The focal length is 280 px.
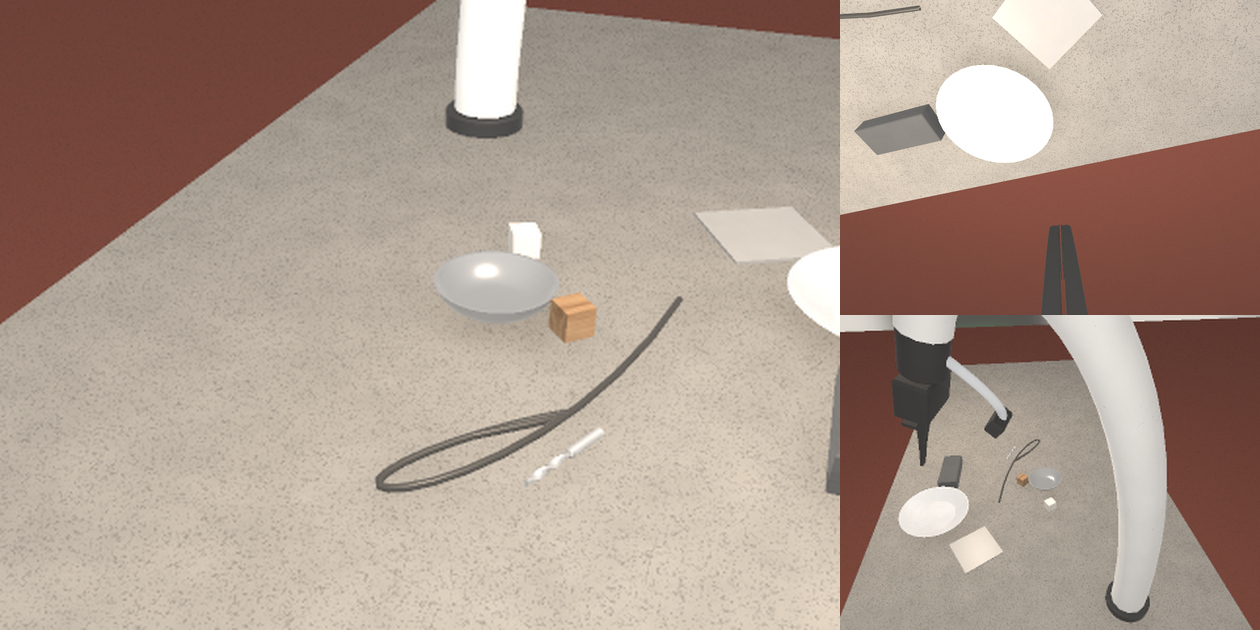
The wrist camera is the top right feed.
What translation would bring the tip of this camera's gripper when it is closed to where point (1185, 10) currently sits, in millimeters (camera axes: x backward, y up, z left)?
(-167, 225, -160)

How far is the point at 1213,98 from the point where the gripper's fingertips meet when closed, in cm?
36.9

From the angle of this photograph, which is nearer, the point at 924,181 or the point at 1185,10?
the point at 1185,10

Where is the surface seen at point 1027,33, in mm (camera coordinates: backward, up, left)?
(-363, 163, 30)

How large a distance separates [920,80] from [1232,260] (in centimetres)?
250.2

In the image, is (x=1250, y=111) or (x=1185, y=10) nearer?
(x=1185, y=10)

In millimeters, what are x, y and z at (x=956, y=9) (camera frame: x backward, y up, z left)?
(-351, 187, 118)

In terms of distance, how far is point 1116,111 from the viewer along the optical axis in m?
0.439

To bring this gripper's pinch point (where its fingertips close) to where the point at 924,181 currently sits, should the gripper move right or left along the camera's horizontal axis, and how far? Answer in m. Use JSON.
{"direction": "left", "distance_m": 0.266}

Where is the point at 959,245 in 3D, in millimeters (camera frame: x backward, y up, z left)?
(-2152, -685, 703)

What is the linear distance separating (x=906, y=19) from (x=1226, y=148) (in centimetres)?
148.0

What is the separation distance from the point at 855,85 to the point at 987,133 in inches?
8.29

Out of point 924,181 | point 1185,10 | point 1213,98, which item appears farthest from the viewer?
point 924,181

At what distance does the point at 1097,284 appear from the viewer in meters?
2.500

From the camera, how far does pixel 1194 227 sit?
6.029 feet

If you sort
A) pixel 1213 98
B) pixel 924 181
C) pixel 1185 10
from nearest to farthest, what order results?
pixel 1185 10, pixel 1213 98, pixel 924 181

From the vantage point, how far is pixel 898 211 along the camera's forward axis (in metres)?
1.880

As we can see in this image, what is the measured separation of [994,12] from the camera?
0.351 m

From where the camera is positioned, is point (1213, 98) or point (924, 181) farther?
point (924, 181)

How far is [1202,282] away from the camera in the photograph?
7.792ft

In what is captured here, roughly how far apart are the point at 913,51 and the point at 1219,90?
446 mm

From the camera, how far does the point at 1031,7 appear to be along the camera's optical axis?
1.120 ft

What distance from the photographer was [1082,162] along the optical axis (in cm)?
51.9

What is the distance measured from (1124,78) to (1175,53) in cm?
7.3

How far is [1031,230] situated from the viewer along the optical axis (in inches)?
76.98

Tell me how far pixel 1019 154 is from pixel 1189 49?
303 millimetres
